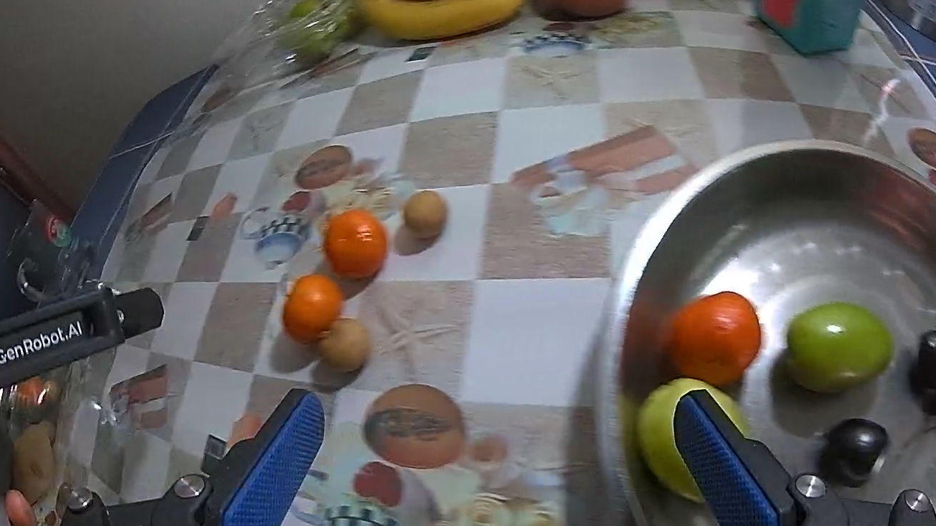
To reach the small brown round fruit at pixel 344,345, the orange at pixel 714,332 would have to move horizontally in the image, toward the left.
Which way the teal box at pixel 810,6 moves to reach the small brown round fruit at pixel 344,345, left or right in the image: left.
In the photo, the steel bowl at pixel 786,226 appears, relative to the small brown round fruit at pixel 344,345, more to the right.
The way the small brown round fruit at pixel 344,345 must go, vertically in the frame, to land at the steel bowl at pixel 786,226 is up.
